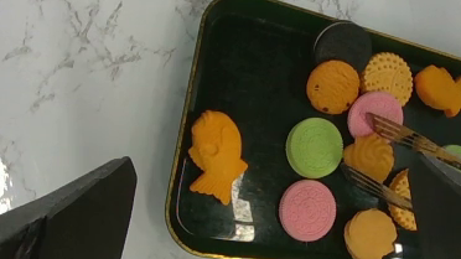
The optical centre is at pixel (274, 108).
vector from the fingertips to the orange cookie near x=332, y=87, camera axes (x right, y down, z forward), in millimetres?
[44, -34, 211]
